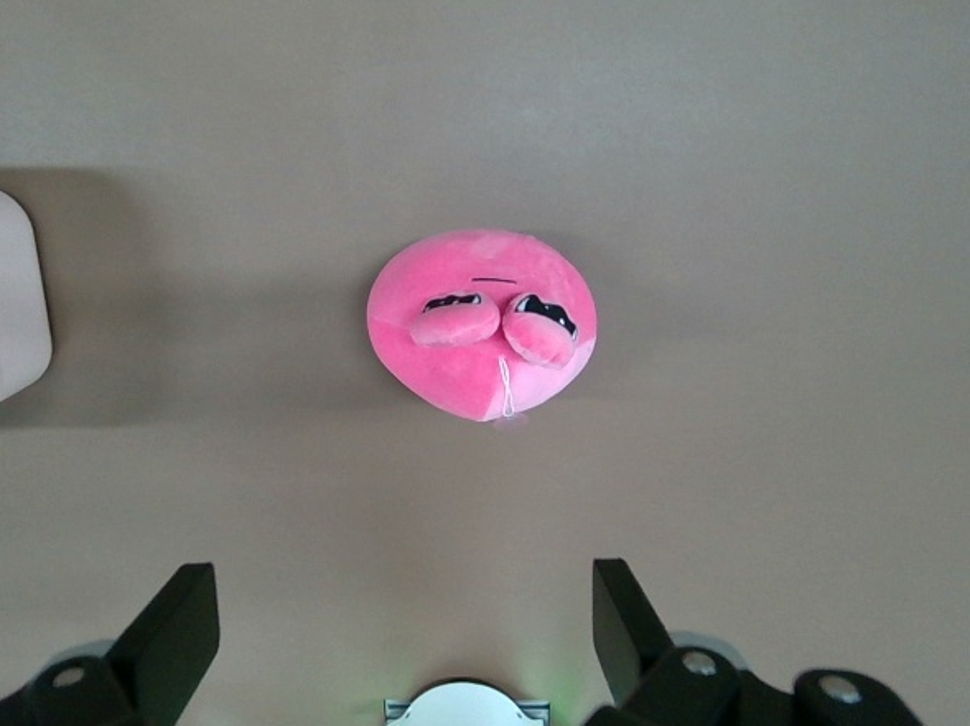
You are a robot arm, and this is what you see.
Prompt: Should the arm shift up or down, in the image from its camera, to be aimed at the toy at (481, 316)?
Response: Up

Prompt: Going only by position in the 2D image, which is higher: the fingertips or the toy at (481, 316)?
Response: The toy at (481, 316)

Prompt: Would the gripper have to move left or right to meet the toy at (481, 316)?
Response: Right

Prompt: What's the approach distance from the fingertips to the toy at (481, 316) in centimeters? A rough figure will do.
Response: Around 27 centimeters

